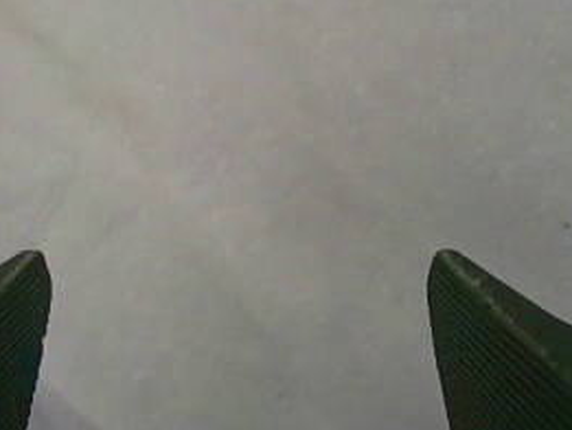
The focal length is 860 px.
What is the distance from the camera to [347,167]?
0.22 metres

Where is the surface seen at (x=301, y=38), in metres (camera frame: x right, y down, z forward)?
(0.004, -0.046, 0.223)

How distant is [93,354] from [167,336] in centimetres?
2.4

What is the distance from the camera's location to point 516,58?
0.21 meters

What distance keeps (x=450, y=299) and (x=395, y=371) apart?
8.4 cm

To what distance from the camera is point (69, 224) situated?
244mm

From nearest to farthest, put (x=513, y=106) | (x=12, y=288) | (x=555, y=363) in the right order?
(x=555, y=363)
(x=12, y=288)
(x=513, y=106)

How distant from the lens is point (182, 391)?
0.772ft

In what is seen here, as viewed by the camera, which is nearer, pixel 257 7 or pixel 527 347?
pixel 527 347

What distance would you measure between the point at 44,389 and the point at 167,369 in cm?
4.0

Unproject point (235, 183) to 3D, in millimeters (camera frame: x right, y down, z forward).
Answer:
(-14, -9, 229)

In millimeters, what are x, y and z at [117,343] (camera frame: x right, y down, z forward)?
(-47, 36, 241)

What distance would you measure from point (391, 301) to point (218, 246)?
0.158 feet

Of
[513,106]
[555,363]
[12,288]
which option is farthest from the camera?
[513,106]

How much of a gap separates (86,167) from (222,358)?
6.6cm

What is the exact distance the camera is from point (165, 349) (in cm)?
23.7

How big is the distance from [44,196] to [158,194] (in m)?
0.04

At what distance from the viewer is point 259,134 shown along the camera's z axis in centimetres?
22.7

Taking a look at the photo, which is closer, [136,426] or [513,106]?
[513,106]

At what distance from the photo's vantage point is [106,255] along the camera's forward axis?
24.1cm

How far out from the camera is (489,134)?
0.21 meters

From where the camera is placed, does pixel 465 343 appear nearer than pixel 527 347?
No

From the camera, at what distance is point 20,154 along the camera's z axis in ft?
0.82
